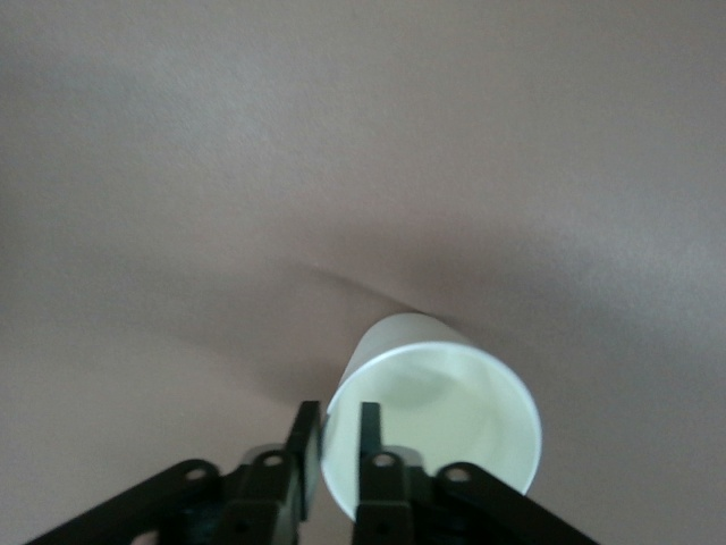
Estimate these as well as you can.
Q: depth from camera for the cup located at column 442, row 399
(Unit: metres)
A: roughly 0.235 m
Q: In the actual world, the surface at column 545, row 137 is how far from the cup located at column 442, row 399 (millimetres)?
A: roughly 142 mm
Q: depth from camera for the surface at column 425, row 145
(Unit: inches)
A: roughly 8.4 in
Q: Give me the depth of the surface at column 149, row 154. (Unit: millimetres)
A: roughly 214 mm
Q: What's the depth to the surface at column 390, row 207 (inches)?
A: roughly 8.6 in
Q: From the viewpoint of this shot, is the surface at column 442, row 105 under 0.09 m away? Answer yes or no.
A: no
